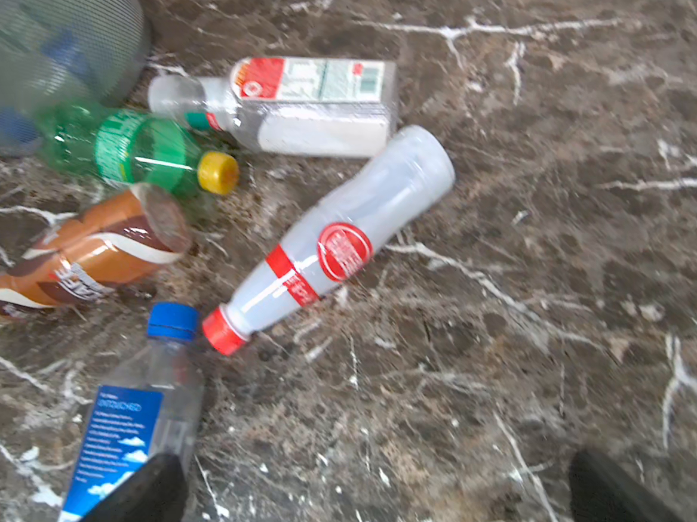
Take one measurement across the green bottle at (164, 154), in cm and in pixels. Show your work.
Physical size ≈ 16.1 cm
Edges: (37, 128), (238, 170)
Size in the image = √((238 − 37)² + (170 − 128)²) = 205 px
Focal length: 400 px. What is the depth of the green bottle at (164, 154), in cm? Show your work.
Depth = focal length × physical size / size in the image = 400 × 16.1 / 205 = 31.4 cm
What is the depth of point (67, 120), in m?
0.313
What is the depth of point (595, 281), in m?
0.297
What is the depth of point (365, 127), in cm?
30.3
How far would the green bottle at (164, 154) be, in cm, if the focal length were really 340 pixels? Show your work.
Depth = focal length × physical size / size in the image = 340 × 16.1 / 205 = 26.7 cm
